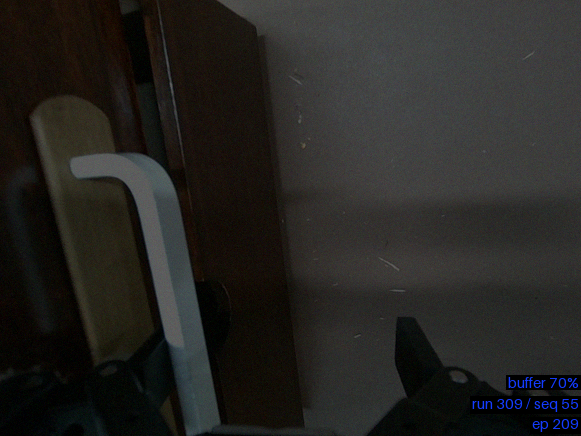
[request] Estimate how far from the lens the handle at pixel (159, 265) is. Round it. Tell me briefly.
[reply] 11 centimeters, roughly.
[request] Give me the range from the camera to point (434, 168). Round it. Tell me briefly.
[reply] Looks like 23 centimeters.
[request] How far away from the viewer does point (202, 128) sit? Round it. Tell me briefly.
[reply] The depth is 18 centimeters.
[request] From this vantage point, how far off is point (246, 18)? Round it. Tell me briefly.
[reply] It's about 25 centimeters away.
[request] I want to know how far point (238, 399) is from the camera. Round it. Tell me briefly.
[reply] About 20 centimeters from the camera.
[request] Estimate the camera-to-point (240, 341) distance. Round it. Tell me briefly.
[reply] Approximately 20 centimeters.
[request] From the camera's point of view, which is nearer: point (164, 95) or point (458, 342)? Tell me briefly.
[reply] Pretty sure it's point (164, 95).
